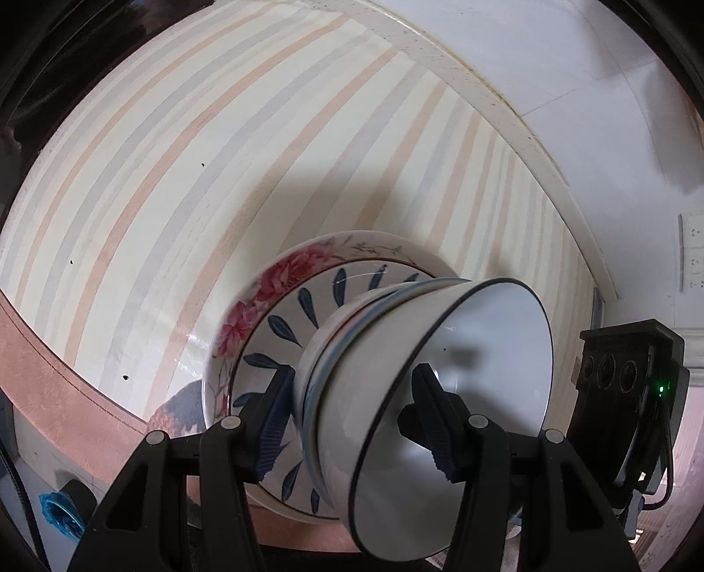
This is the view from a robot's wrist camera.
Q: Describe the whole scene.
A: A striped surface in cream, grey and peach fills much of the view, with patterned plates and a tilted stack of bowls near the bottom centre. Black gripper fingers reach in from the lower edge around the bowls. Pale tiles run along the upper right, and a black device with a green light is at the right.
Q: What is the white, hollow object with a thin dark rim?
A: A bowl
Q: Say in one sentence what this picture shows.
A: A black gripper is at a tilted stack of bowls above patterned plates on a striped surface.
Q: distance from camera to the blue-leaf plate at pixel (286, 326)? Answer in millimeters.
A: about 144 mm
Q: Work out which of point (201, 449) and the top bowl at pixel (484, 370) is closer to the camera.
A: point (201, 449)
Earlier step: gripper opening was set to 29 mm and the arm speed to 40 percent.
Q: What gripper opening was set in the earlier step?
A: 29 mm
Q: Between point (174, 263) and point (228, 374), which is nearer the lens?
A: point (228, 374)
